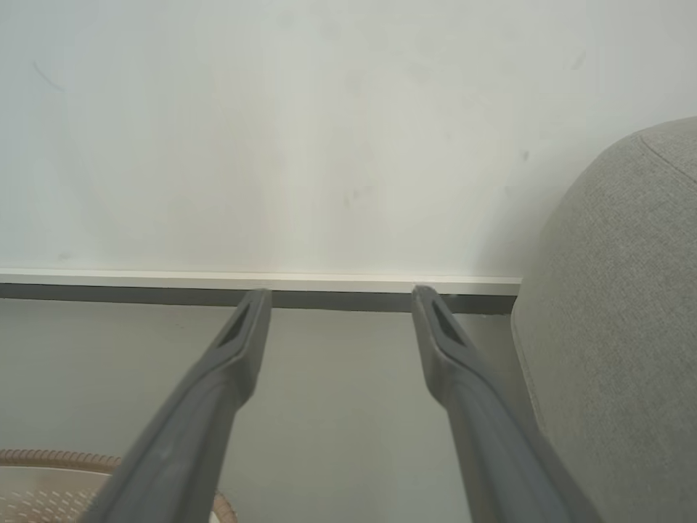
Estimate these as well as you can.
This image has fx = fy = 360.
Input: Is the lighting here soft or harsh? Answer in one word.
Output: Soft
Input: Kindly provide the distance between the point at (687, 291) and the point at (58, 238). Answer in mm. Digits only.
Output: 729
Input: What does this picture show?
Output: It shows two grey gripper fingers reaching over a plain grey surface towards a pale wall, with a rounded grey fabric object on the right and part of a basket-like container at the lower left.
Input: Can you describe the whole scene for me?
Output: A gripper's two grey fingers point forward over a bare grey surface, with nothing held between them. Behind is a pale, slightly scuffed wall with a white strip and a dark band along its base. A rounded, grey fabric-covered object fills the right side, and the rim of a light container with a brownish braided edge shows at the bottom left.
